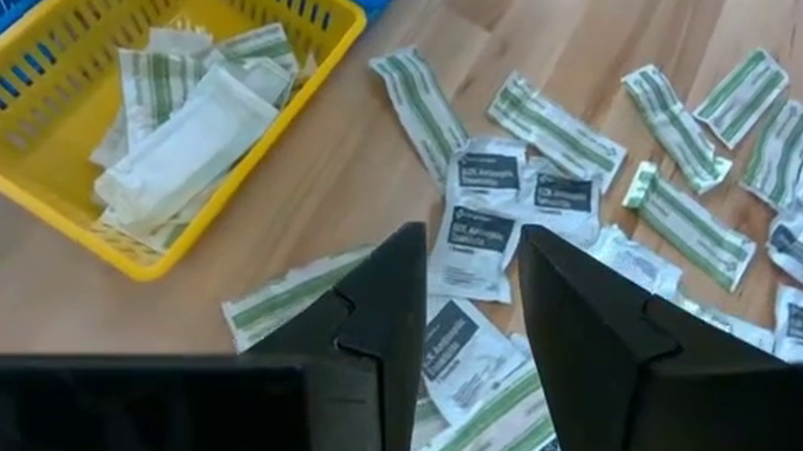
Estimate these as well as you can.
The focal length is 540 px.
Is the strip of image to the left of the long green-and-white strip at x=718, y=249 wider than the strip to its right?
Yes
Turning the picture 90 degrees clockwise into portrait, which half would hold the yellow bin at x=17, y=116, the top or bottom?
Top
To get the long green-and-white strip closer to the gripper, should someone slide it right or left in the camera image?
Left
